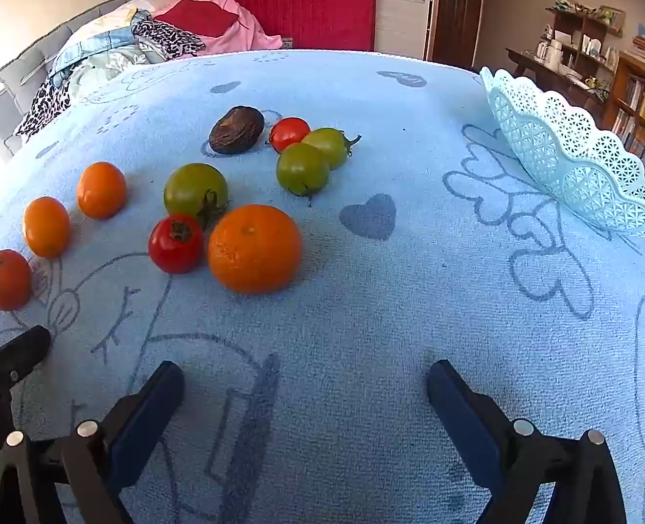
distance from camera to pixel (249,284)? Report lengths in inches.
4 inches

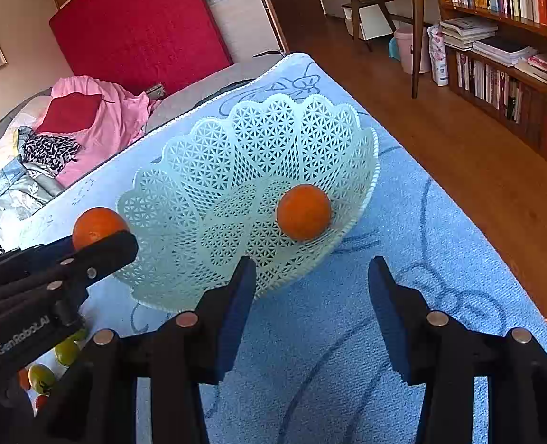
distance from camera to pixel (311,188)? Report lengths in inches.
8 inches

